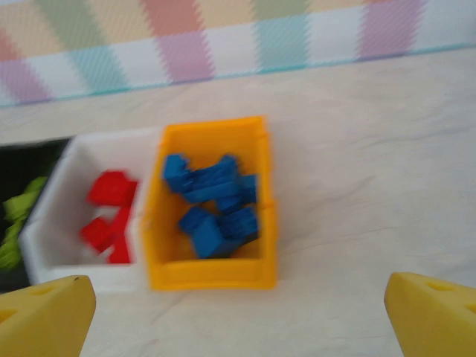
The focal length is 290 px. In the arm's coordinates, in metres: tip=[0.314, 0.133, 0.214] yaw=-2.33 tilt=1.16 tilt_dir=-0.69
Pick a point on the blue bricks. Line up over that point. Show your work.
Blue bricks: pixel (210, 236)
Where the gripper would land: below the image
Offset right in the image ≈ -0.052 m
Offset up in the image ≈ 0.107 m
Image right, in the arm's axes = (cos(yaw), sin(yaw)) = (cos(-2.33), sin(-2.33)) = (-0.688, -0.725)
Image up, in the arm's axes = (-sin(yaw), cos(yaw)) = (0.725, -0.688)
Move = offset right · image right + offset up · image up = -0.052 · (-0.688, -0.725) + 0.107 · (0.725, -0.688) = (0.113, -0.036) m
Target = tip + move = (0.314, 0.133) + (0.113, -0.036) = (0.427, 0.097) m
Length of the move = √(0.113² + (-0.036)²) = 0.119 m
Lined up before moving (within 0.02 m)? 0.119 ≥ 0.02, so no
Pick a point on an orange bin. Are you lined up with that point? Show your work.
Orange bin: pixel (212, 277)
Where the gripper would land: below the image
Offset right in the image ≈ -0.052 m
Offset up in the image ≈ 0.071 m
Image right, in the arm's axes = (cos(yaw), sin(yaw)) = (cos(-2.33), sin(-2.33)) = (-0.688, -0.725)
Image up, in the arm's axes = (-sin(yaw), cos(yaw)) = (0.725, -0.688)
Move = offset right · image right + offset up · image up = -0.052 · (-0.688, -0.725) + 0.071 · (0.725, -0.688) = (0.087, -0.011) m
Target = tip + move = (0.314, 0.133) + (0.087, -0.011) = (0.401, 0.122) m
Length of the move = √(0.087² + (-0.011)²) = 0.088 m
Lined up (within 0.02 m)? 0.088 ≥ 0.02, so no
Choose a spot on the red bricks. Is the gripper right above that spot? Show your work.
Red bricks: pixel (111, 190)
Where the gripper would land: below the image
Offset right in the image ≈ -0.191 m
Offset up in the image ≈ 0.197 m
Image right, in the arm's axes = (cos(yaw), sin(yaw)) = (cos(-2.33), sin(-2.33)) = (-0.688, -0.725)
Image up, in the arm's axes = (-sin(yaw), cos(yaw)) = (0.725, -0.688)
Move = offset right · image right + offset up · image up = -0.191 · (-0.688, -0.725) + 0.197 · (0.725, -0.688) = (0.274, 0.003) m
Target = tip + move = (0.314, 0.133) + (0.274, 0.003) = (0.588, 0.136) m
Length of the move = √(0.274² + 0.003²) = 0.274 m
Lined up (within 0.02 m)? 0.274 ≥ 0.02, so no
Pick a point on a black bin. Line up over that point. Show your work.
Black bin: pixel (30, 152)
Where the gripper would land: below the image
Offset right in the image ≈ -0.294 m
Offset up in the image ≈ 0.239 m
Image right, in the arm's axes = (cos(yaw), sin(yaw)) = (cos(-2.33), sin(-2.33)) = (-0.688, -0.725)
Image up, in the arm's axes = (-sin(yaw), cos(yaw)) = (0.725, -0.688)
Move = offset right · image right + offset up · image up = -0.294 · (-0.688, -0.725) + 0.239 · (0.725, -0.688) = (0.376, 0.049) m
Target = tip + move = (0.314, 0.133) + (0.376, 0.049) = (0.690, 0.182) m
Length of the move = √(0.376² + 0.049²) = 0.379 m
Lined up before moving (within 0.02 m)? 0.379 ≥ 0.02, so no
